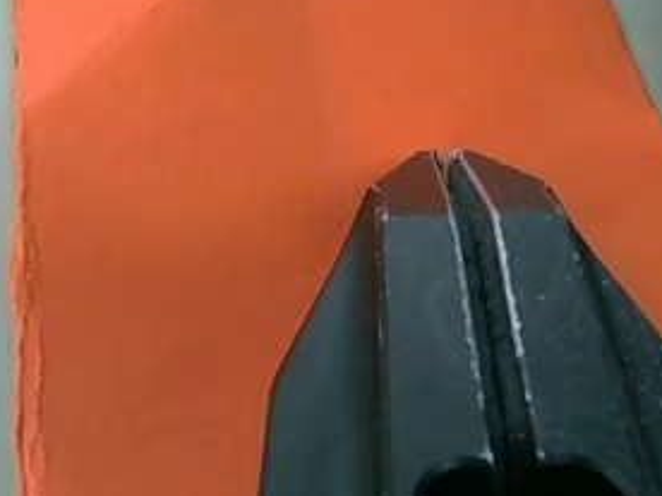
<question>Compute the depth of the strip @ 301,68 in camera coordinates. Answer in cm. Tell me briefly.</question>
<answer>Measured from the camera, the strip @ 301,68 is 10.5 cm away.</answer>
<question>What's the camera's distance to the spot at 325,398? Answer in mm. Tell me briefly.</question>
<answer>From where the picture was taken, the spot at 325,398 is about 65 mm away.</answer>
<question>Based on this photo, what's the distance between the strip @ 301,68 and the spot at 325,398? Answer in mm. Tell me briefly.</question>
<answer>The spot at 325,398 lies at a distance from the strip @ 301,68 of about 50 mm.</answer>
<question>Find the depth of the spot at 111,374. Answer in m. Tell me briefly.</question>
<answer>The camera sees the spot at 111,374 at a depth of 0.088 m.</answer>
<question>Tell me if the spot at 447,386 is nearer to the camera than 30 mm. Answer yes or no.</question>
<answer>no</answer>
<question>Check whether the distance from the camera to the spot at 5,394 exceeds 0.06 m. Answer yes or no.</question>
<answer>yes</answer>
